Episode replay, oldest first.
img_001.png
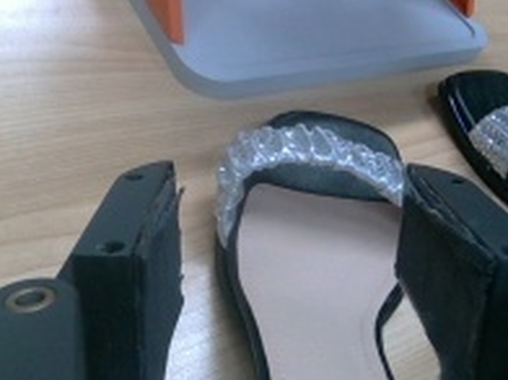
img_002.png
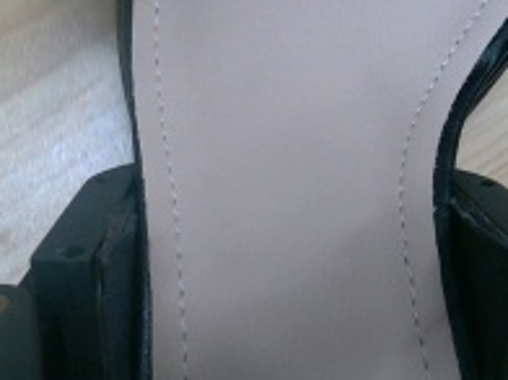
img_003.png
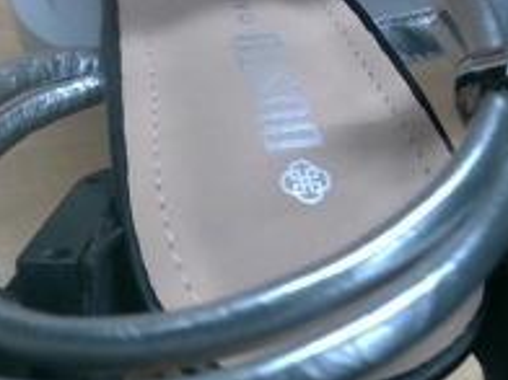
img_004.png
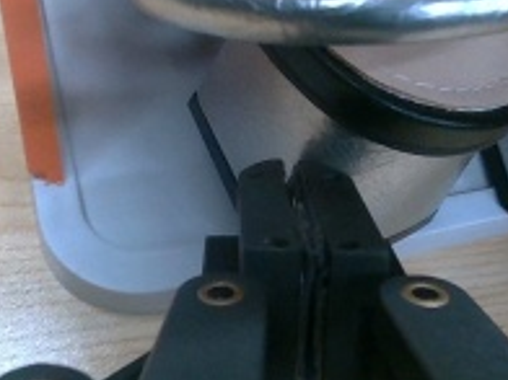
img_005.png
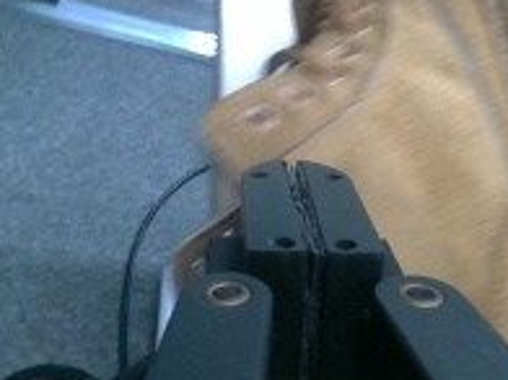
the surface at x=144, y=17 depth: 139.6cm
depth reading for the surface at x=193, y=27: 143.2cm
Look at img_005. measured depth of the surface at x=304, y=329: 8.9cm
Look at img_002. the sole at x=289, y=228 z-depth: 8.7cm
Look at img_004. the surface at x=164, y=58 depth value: 15.0cm
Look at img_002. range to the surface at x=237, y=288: 8.5cm
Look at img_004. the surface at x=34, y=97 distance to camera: 11.3cm
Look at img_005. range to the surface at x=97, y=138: 108.4cm
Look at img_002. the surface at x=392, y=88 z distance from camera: 9.1cm
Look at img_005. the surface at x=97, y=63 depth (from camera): 122.1cm
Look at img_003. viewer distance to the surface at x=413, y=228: 6.6cm
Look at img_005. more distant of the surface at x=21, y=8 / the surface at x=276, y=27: the surface at x=21, y=8
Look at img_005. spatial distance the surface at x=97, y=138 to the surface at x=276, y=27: 80.7cm
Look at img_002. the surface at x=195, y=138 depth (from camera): 9.1cm
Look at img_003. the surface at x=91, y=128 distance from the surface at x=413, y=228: 10.1cm
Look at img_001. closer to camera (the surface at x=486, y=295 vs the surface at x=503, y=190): the surface at x=486, y=295
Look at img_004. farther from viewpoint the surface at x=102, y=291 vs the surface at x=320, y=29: the surface at x=102, y=291
